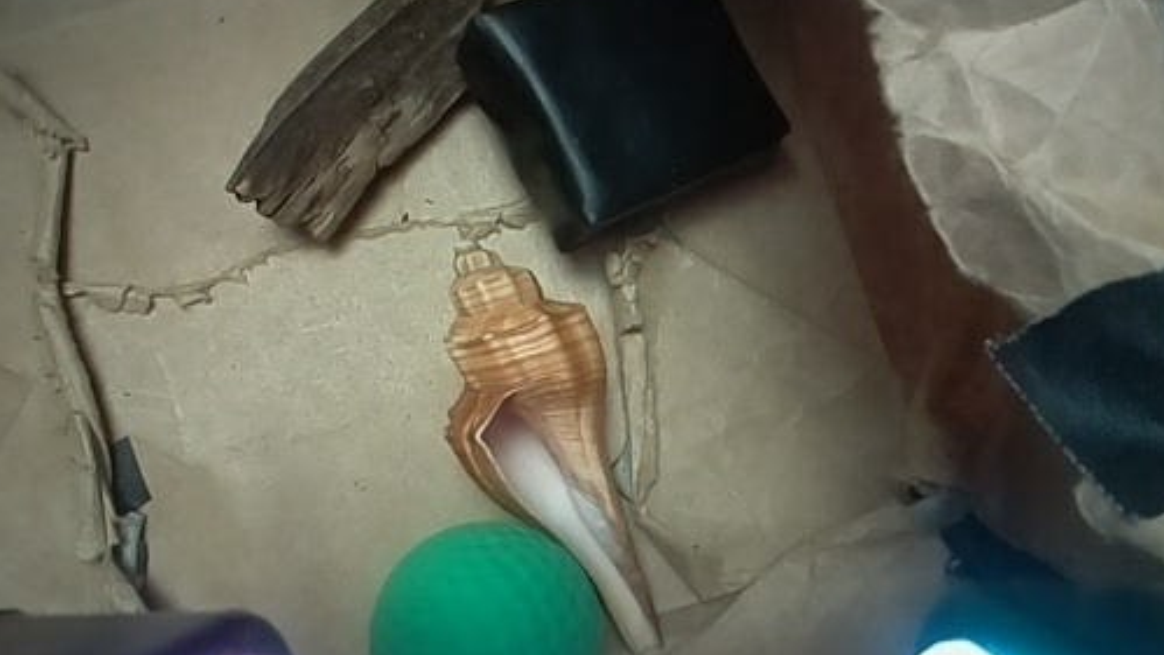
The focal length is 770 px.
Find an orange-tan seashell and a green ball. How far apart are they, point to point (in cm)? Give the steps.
Orange-tan seashell: pixel (526, 432), depth ≈ 13.5 cm
Green ball: pixel (488, 623), depth ≈ 12.3 cm
Difference across the image ≈ 3.0 cm
Depth difference = 13.5 - 12.3 = 1.2 cm
Total distance = √(difference across the image² + depth difference²) = √(3.0² + 1.2²) = 3.2 cm
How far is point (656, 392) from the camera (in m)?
0.16
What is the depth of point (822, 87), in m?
0.15
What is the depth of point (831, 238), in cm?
16.0
